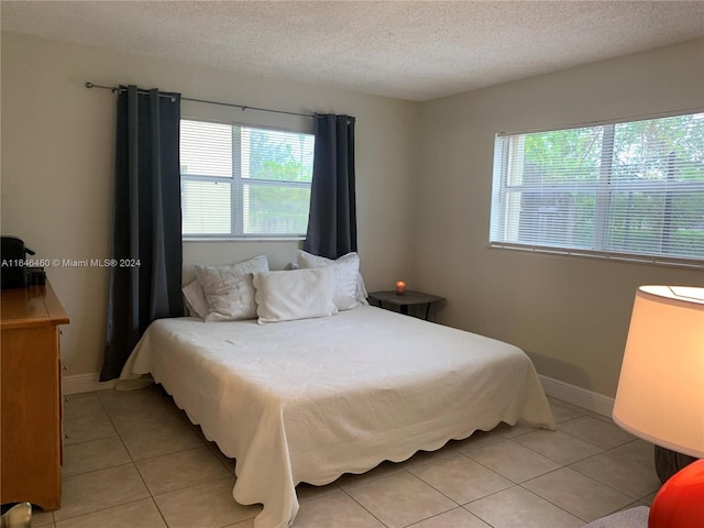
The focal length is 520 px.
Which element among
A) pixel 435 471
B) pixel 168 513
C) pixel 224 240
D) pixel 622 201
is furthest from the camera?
pixel 224 240

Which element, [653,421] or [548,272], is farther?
[548,272]

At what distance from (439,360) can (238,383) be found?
1.11 meters

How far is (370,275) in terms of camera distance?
4.78 metres

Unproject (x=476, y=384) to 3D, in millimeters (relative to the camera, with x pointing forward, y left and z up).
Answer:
(2900, -690, -666)

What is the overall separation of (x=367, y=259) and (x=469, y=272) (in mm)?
911

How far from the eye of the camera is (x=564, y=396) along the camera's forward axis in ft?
12.2

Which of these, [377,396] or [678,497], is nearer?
[678,497]

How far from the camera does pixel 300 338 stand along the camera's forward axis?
3.27 meters

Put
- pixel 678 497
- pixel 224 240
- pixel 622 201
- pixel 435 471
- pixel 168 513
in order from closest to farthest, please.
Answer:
pixel 678 497 < pixel 168 513 < pixel 435 471 < pixel 622 201 < pixel 224 240

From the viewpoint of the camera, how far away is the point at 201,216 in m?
3.93

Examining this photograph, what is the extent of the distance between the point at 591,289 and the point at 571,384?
2.29 ft

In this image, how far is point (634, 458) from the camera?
2.89 meters

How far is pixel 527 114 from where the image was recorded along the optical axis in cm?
390

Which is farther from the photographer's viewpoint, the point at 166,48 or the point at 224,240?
the point at 224,240

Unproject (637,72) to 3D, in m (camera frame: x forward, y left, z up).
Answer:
(3.24, -1.76, 1.18)

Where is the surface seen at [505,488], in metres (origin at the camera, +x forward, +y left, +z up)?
(2.53, -0.74, -1.08)

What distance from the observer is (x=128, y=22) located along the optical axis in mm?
2926

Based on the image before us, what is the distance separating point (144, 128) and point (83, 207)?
2.21 ft

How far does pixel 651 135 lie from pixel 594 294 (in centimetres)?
105

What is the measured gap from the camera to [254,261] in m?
4.02

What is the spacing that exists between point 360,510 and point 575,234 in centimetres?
241

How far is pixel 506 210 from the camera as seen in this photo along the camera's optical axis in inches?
164
